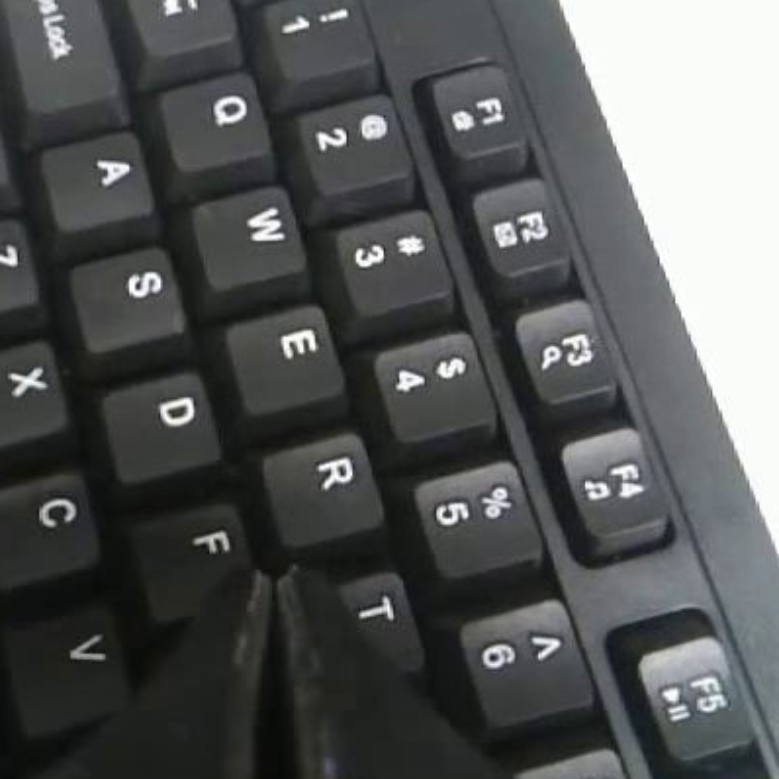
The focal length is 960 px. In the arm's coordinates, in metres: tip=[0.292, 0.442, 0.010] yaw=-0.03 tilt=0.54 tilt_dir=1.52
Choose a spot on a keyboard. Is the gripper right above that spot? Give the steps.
Keyboard: pixel (147, 284)
Spot straight below the gripper: (272, 690)
Offset right in the image ≈ -0.018 m
Offset up in the image ≈ 0.054 m
Image right, in the arm's axes = (cos(yaw), sin(yaw)) = (cos(-0.03), sin(-0.03)) = (1.000, -0.030)
Image up, in the arm's axes = (-sin(yaw), cos(yaw)) = (0.030, 1.000)
Move = offset right * image right + offset up * image up = -0.018 * (1.000, -0.030) + 0.054 * (0.030, 1.000) = (-0.016, 0.055) m
Target = tip + move = (0.292, 0.442) + (-0.016, 0.055) = (0.276, 0.497) m
Distance to move = sqrt((-0.016)^2 + 0.055^2) = 0.057 m
Lined up (within 0.02 m)? 0.057 >= 0.02, so no
